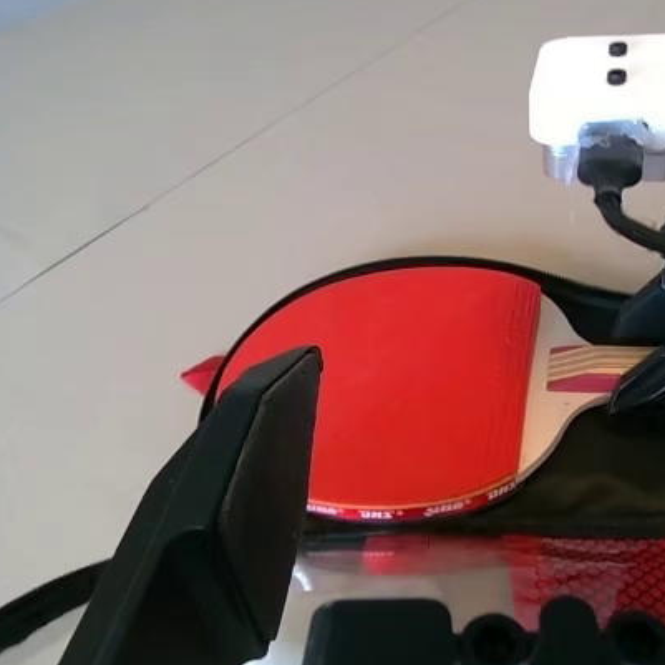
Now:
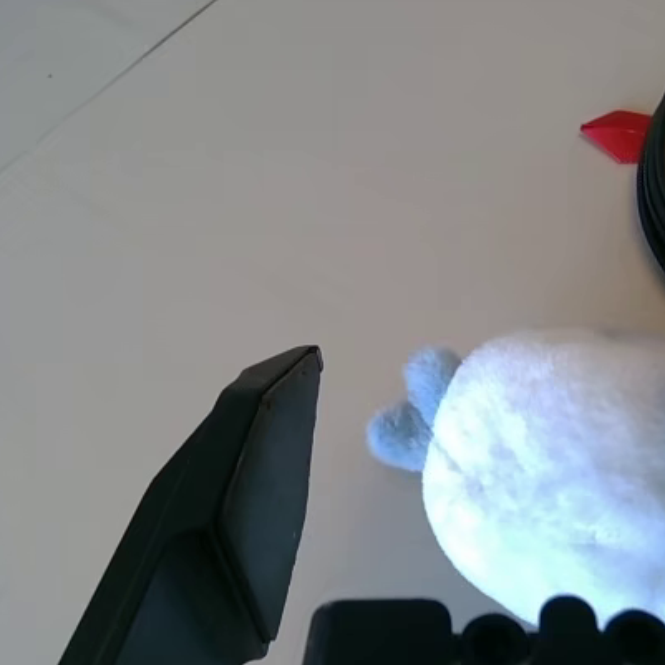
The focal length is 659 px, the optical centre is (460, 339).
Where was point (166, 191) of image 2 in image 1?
[27, 399]
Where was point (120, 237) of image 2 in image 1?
out of view
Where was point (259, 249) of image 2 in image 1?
[114, 462]
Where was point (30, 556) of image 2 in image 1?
out of view
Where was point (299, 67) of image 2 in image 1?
[176, 281]
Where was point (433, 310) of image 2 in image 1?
hidden
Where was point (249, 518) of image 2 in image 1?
on the gripper
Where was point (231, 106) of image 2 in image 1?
[105, 316]
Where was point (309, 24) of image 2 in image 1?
[190, 241]
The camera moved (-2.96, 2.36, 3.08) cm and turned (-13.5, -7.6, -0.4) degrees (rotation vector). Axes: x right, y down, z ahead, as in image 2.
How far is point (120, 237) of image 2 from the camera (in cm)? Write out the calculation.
Match in image 1: out of view, so can't triangulate
Estimated depth ≈ 33.9 cm
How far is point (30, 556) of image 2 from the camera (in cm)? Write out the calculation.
Match in image 1: out of view, so can't triangulate
Estimated depth ≈ 25.7 cm
